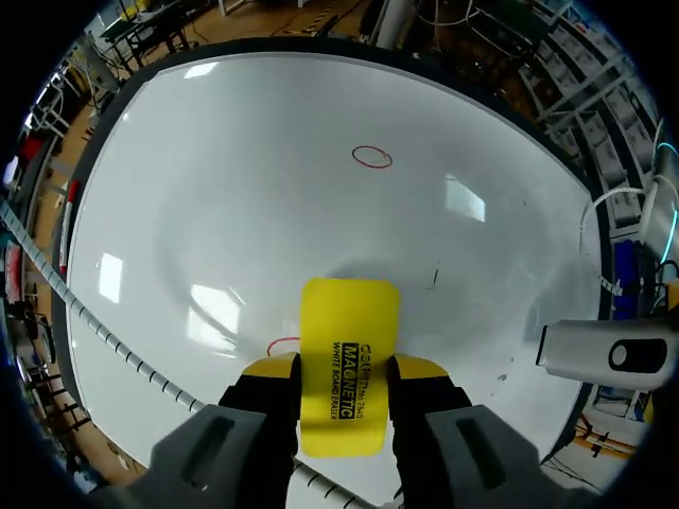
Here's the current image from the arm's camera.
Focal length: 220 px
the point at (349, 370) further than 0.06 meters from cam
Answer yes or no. yes
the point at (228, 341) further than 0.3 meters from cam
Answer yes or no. no
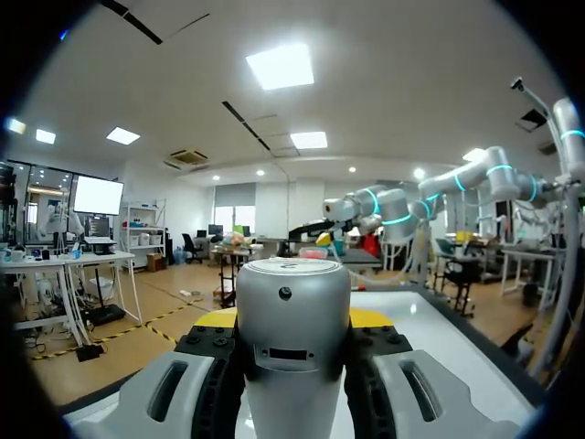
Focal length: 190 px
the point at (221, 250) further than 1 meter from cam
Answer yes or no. yes
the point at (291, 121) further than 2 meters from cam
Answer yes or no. yes
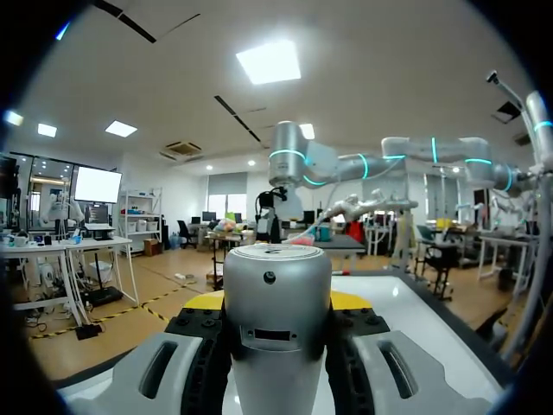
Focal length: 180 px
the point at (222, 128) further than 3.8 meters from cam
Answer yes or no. no
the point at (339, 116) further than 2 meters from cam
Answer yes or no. yes
